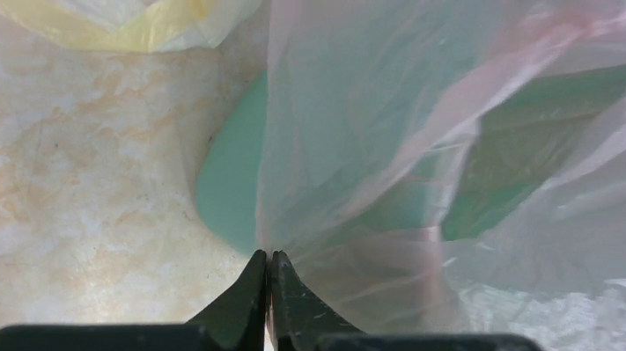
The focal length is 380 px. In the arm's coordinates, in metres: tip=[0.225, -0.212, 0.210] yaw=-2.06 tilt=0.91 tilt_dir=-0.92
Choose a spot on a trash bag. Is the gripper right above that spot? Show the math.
Trash bag: at (121, 25)
Where the gripper would land: (157, 220)
Offset right in the picture ~ -0.028 m
Offset up in the picture ~ 0.152 m
Picture right, in the arm's axes = (cos(yaw), sin(yaw)) = (cos(-2.06), sin(-2.06)) = (-0.470, -0.883)
Picture up, in the arm's axes = (-sin(yaw), cos(yaw)) = (0.883, -0.470)
Move = offset right * picture right + offset up * picture up = -0.028 * (-0.470, -0.883) + 0.152 * (0.883, -0.470) = (0.147, -0.047) m
New position = tip + move = (0.225, -0.212) + (0.147, -0.047) = (0.372, -0.259) m
Length of the move = sqrt(0.147**2 + (-0.047)**2) = 0.154 m
Lined up (within 0.02 m)? 0.154 >= 0.02, so no
